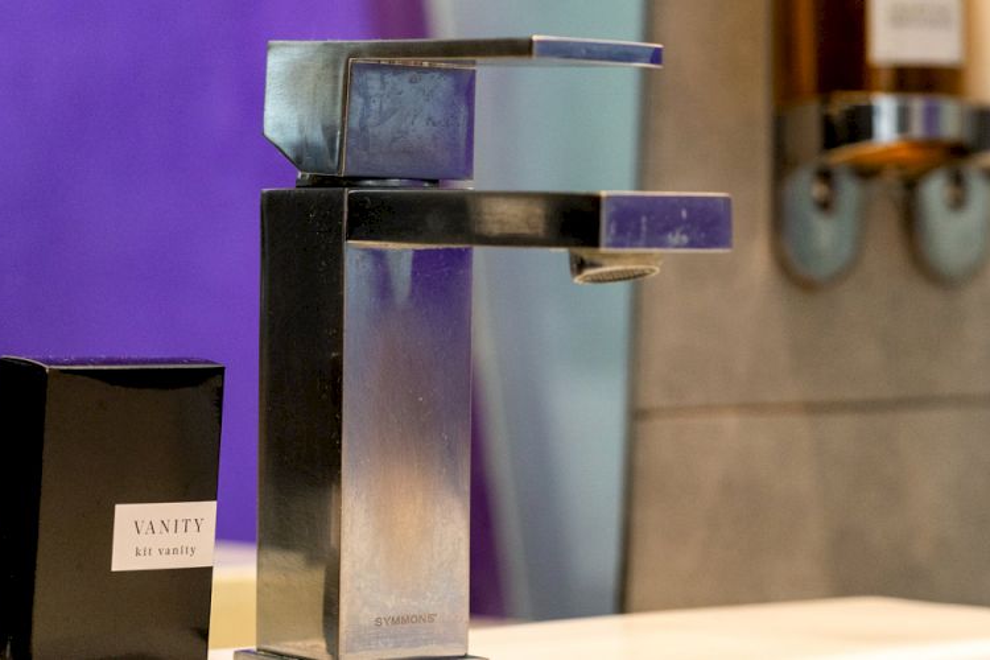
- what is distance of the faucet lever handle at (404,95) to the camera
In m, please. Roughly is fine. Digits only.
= 1.0
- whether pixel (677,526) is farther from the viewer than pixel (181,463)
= Yes.
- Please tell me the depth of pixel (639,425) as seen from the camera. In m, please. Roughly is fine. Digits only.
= 1.4
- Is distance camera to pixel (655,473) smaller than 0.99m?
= No.
